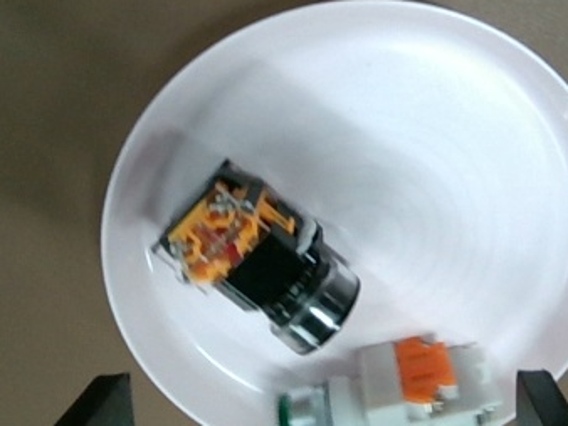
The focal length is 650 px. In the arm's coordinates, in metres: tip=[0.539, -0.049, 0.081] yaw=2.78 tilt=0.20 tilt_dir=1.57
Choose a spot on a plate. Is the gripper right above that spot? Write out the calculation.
Plate: pixel (451, 168)
Going straight down, the gripper lands at: (320, 269)
Offset right in the picture ≈ 0.049 m
Offset up in the picture ≈ 0.027 m
Picture right, in the arm's axes = (cos(yaw), sin(yaw)) = (cos(2.78), sin(2.78)) = (-0.935, 0.354)
Picture up, in the arm's axes = (-sin(yaw), cos(yaw)) = (-0.354, -0.935)
Move = offset right × picture right + offset up × picture up = 0.049 × (-0.935, 0.354) + 0.027 × (-0.354, -0.935) = (-0.055, -0.008) m
Target = tip + move = (0.539, -0.049) + (-0.055, -0.008) = (0.484, -0.057) m
Distance to move = √((-0.055)² + (-0.008)²) = 0.056 m
Lined up (within 0.02 m)? 0.056 ≥ 0.02, so no
